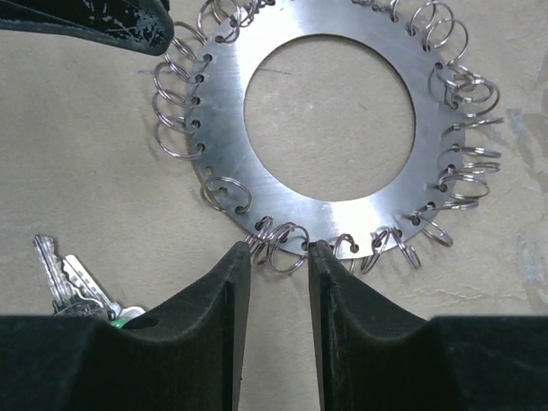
In camera coordinates, point (60, 99) has a depth of 17.8 centimetres.
Measured in 3D, the distance from point (182, 330) to point (41, 126) is 15.0 centimetres.
distance from point (172, 111) to point (345, 104) is roughly 8.4 centimetres
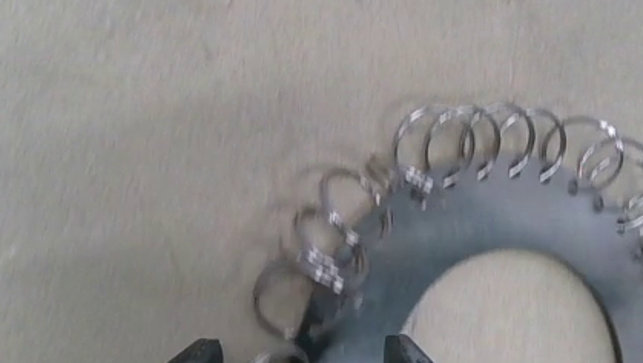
In camera coordinates, point (408, 20) has a depth of 18.4 centimetres.
Measured in 3D, the distance from point (31, 150) to point (0, 80) is 1.6 centimetres.
distance from point (389, 94) to point (408, 20) is roughly 2.2 centimetres
